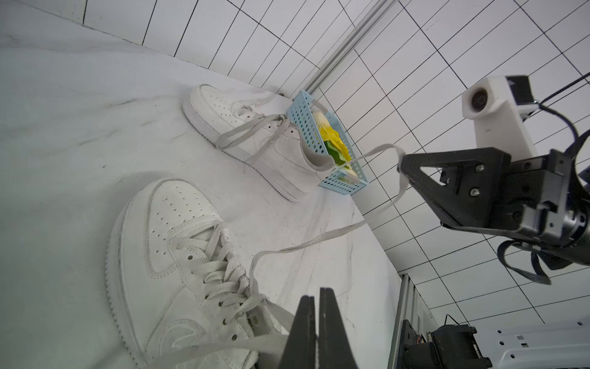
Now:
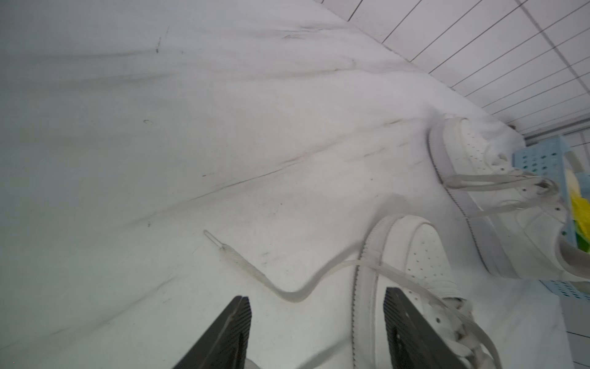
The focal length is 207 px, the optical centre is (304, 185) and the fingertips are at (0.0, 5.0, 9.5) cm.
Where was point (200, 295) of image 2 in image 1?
out of view
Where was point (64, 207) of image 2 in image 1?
out of view
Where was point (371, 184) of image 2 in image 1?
[104, 171]
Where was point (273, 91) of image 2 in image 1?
out of view
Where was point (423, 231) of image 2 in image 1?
[164, 188]
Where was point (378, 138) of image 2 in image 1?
[100, 121]
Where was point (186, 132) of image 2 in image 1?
out of view
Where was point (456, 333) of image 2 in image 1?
[212, 256]
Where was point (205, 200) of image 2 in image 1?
out of view
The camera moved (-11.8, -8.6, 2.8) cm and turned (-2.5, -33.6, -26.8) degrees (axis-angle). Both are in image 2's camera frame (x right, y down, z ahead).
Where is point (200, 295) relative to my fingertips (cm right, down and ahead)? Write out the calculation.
In image 1: out of view, so can't triangulate
Depth ~ 16.1 cm
Right of the camera ~ -8.2 cm
Down from the camera ~ 8.0 cm
From the fingertips = (right, down, depth) - fingertips = (-8.2, 8.0, 16.1) - (0.0, 5.0, 9.5) = (-8.2, 3.0, 6.6) cm
Between the fingers? no
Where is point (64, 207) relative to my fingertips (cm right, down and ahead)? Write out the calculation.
In image 1: out of view, so can't triangulate
Depth ~ 13.5 cm
Right of the camera = (x - centre x) * depth / focal length = (64 - 304) * 13.5 / 207 = -15.7 cm
Down from the camera = (y - centre y) * depth / focal length = (207 - 185) * 13.5 / 207 = 1.4 cm
From the fingertips = (right, down, depth) - fingertips = (-15.7, 1.4, 13.5) - (0.0, 5.0, 9.5) = (-15.7, -3.6, 4.0) cm
Between the fingers? no
